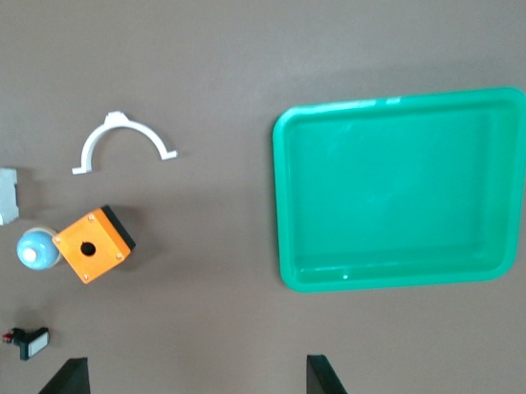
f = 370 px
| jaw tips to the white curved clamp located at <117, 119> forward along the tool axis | 363 millimeters |
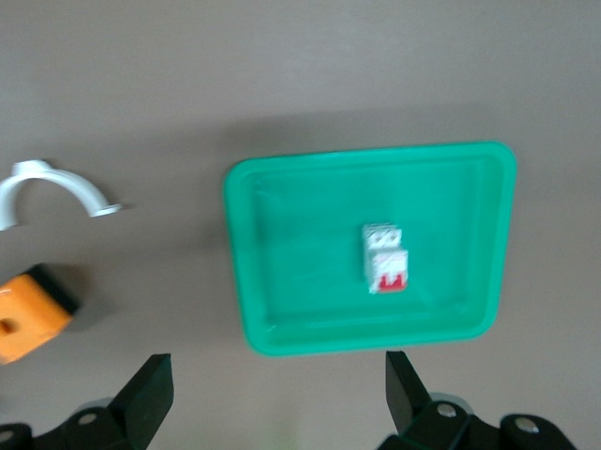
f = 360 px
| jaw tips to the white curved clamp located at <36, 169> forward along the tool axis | 250 millimeters |
